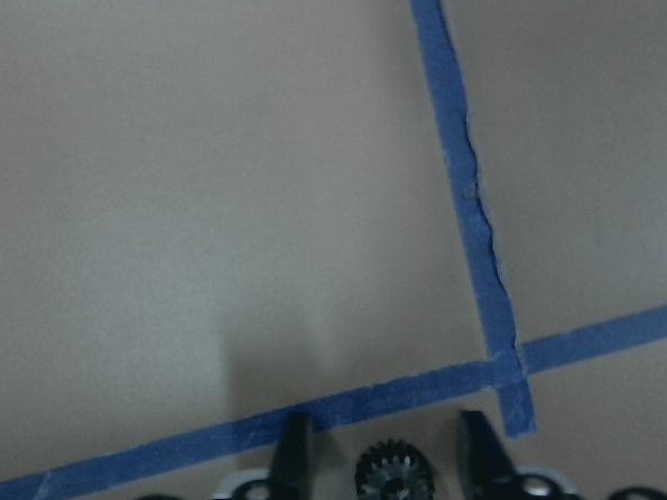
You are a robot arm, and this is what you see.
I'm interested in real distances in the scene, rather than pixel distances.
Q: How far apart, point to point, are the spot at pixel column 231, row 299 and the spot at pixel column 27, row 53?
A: 3.4 in.
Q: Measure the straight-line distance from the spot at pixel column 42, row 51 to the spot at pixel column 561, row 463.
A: 7.5 in.
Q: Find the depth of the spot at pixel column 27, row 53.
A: 5.6 in.
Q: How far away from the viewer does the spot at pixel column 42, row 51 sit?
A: 5.6 in.
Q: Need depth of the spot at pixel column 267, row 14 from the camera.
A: 5.7 in.
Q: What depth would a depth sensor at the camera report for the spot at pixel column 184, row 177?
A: 5.8 in.
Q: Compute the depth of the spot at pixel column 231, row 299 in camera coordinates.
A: 5.9 in.
